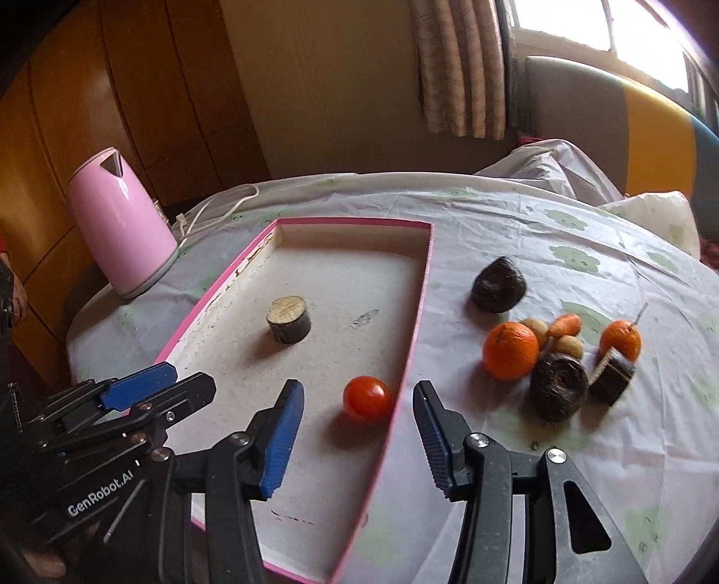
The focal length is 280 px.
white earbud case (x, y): Can't see any white earbud case
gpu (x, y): Gpu not found
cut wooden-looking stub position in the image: (289, 319)
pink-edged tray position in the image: (216, 288)
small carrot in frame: 1
